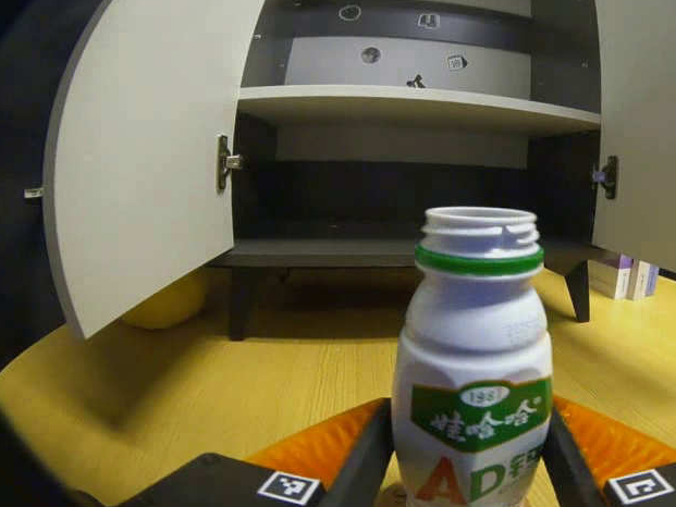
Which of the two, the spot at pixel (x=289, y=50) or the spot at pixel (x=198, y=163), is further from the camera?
The spot at pixel (x=289, y=50)
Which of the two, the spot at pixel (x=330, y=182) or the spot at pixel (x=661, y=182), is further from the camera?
The spot at pixel (x=330, y=182)
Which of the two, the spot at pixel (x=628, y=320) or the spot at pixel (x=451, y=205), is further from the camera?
The spot at pixel (x=451, y=205)
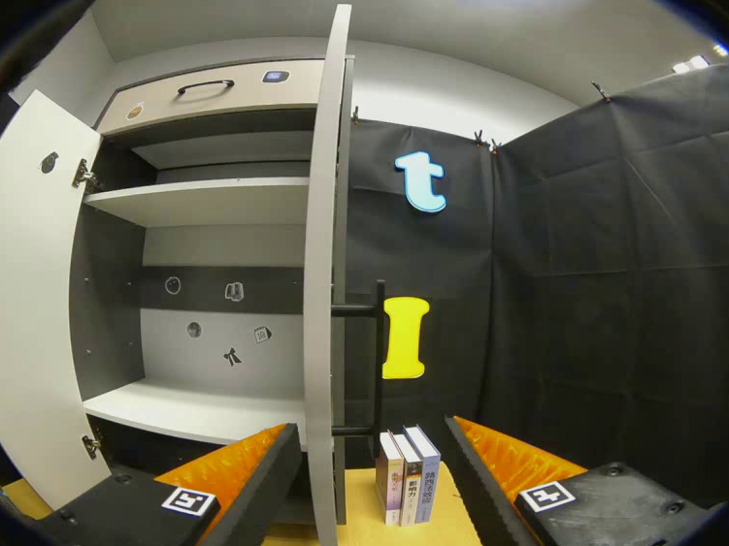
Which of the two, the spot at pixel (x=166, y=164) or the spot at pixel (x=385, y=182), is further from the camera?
The spot at pixel (x=385, y=182)
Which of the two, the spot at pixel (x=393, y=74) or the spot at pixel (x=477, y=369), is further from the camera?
The spot at pixel (x=393, y=74)
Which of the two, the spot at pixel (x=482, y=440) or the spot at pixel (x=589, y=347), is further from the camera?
The spot at pixel (x=589, y=347)
